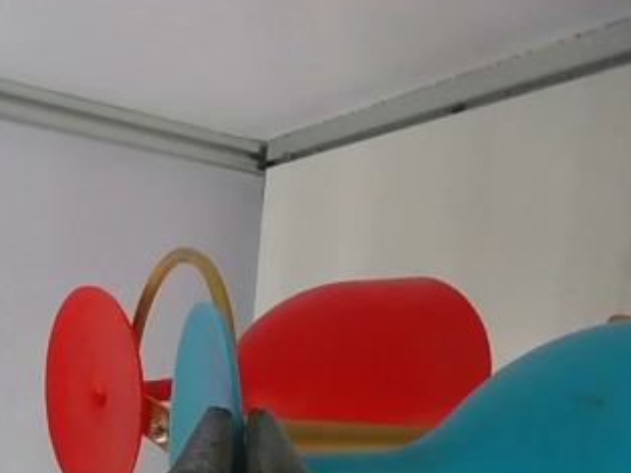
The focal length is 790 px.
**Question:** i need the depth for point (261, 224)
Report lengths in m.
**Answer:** ~0.831 m.

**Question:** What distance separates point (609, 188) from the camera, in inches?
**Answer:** ~20.1 in.

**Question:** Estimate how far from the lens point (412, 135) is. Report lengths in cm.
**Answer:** ~66.6 cm.

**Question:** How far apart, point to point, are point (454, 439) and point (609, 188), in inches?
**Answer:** ~14.5 in.

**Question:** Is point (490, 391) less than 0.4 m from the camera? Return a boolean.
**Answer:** True

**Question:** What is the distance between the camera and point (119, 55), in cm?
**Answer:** ~64.6 cm.

